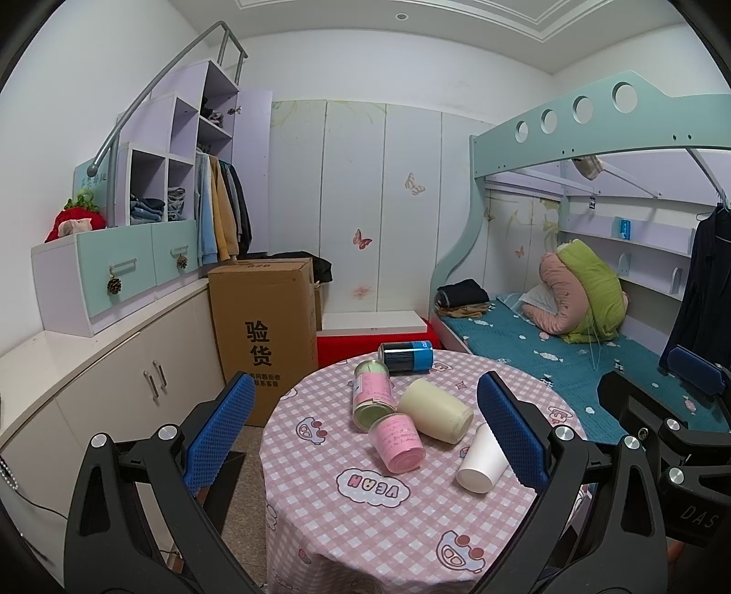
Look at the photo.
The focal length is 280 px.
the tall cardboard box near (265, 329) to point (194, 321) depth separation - 17cm.
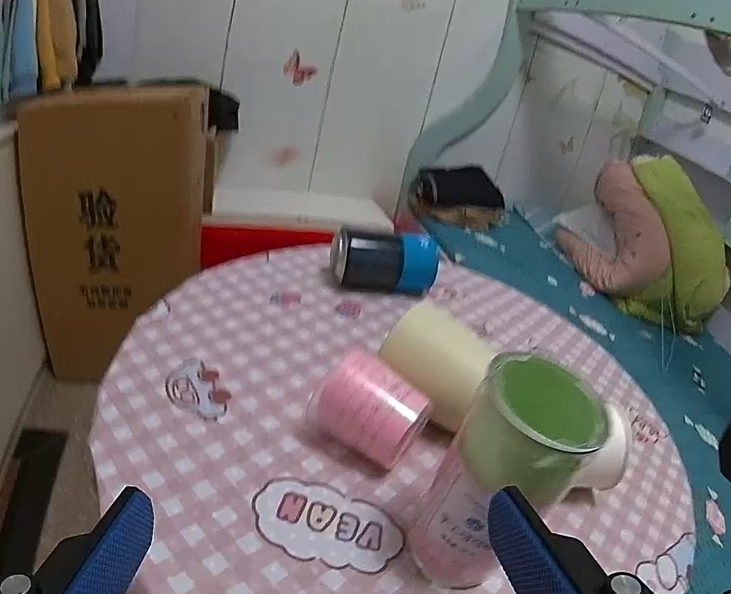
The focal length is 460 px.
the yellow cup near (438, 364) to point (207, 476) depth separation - 6cm.
